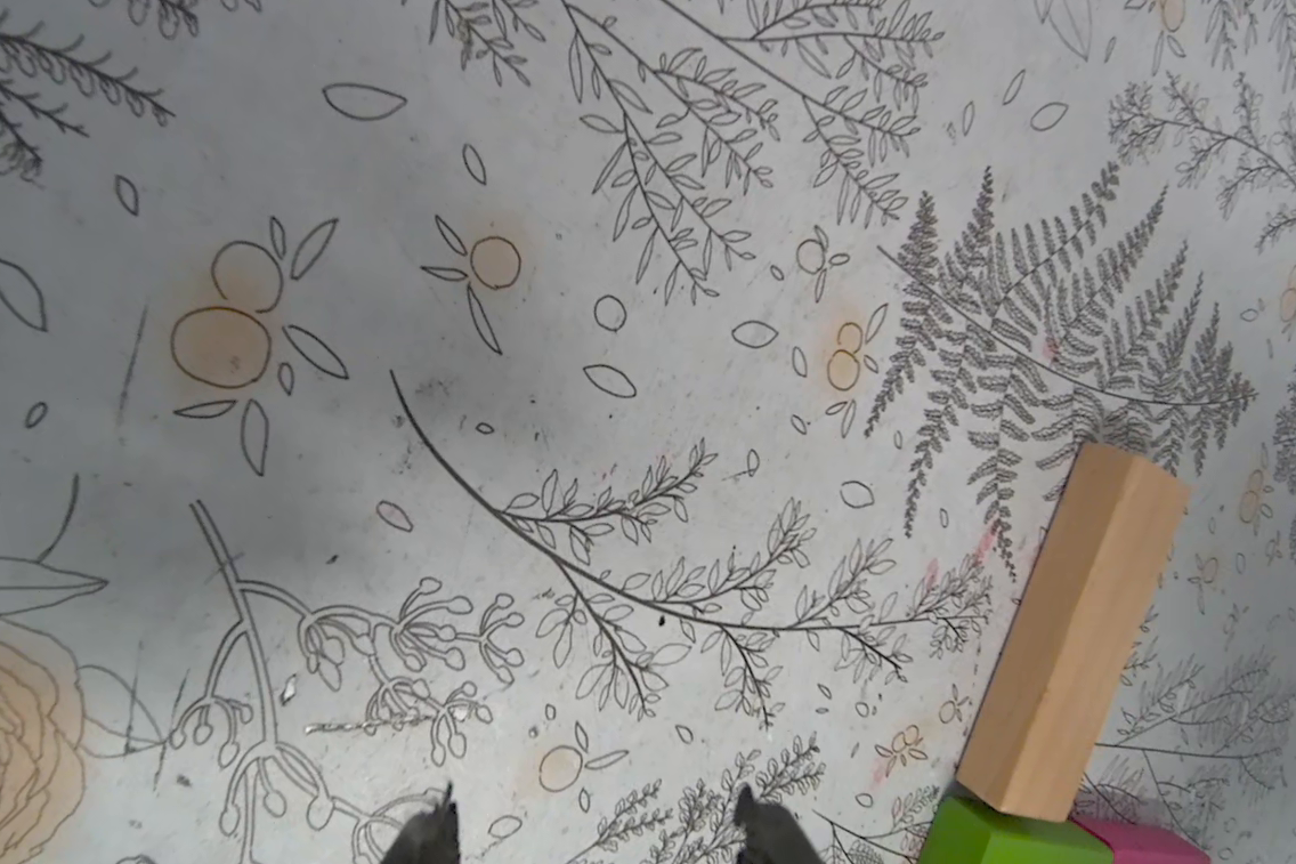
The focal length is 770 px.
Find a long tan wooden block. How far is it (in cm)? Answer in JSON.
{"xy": [1110, 539], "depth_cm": 18.7}
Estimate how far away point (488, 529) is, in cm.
13.0
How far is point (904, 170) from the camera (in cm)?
15.7
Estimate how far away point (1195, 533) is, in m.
0.230
